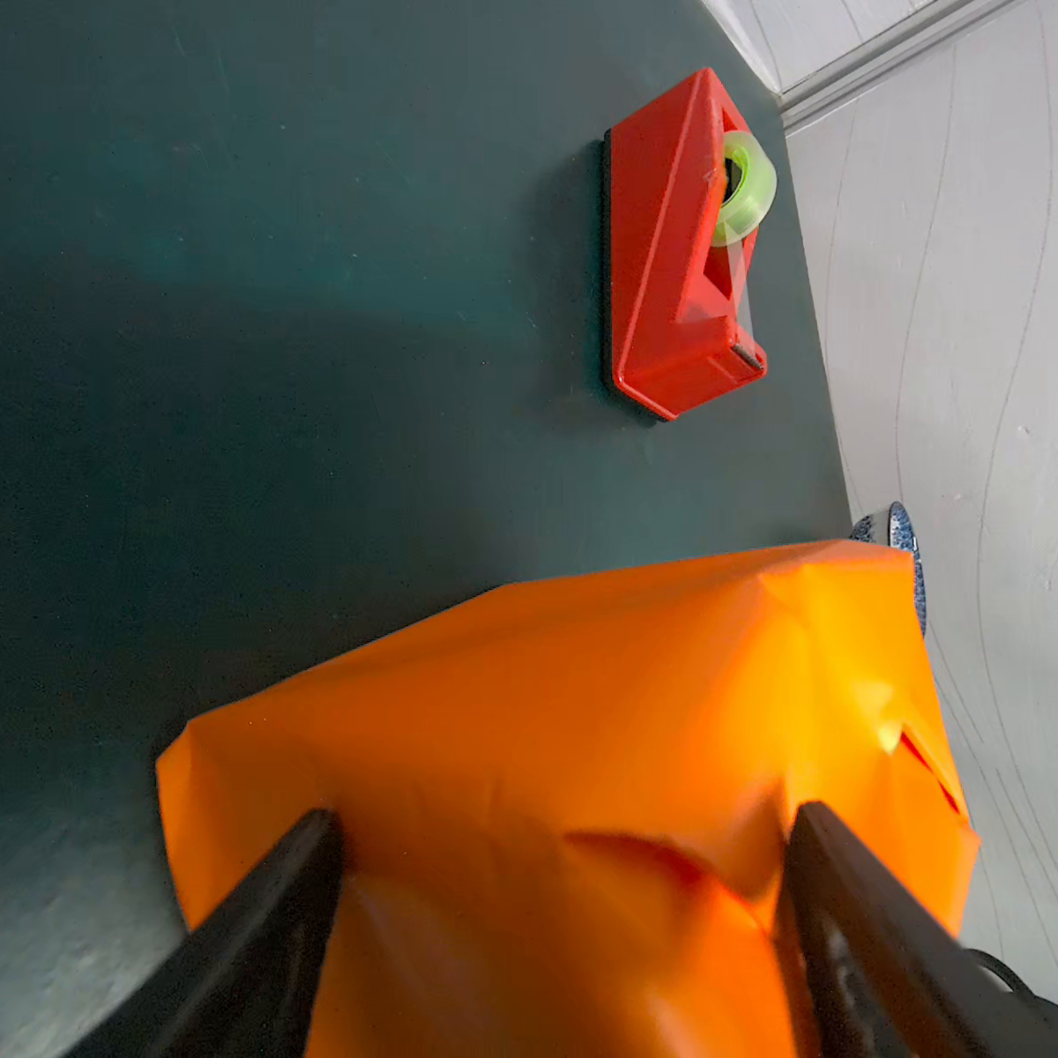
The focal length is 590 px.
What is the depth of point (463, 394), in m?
0.228
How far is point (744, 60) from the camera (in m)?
0.568
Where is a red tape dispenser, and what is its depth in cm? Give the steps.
Pixel: (694, 182)
Endpoints: (608, 245), (754, 243)
Span in pixels = √((754 − 608)² + (245 − 243)²) = 146 px
True span ≈ 7.7 cm
Distance from the camera = focal length × true span / span in pixels = 590 × 7.7 / 146 = 31.1 cm
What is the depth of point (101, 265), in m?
0.144
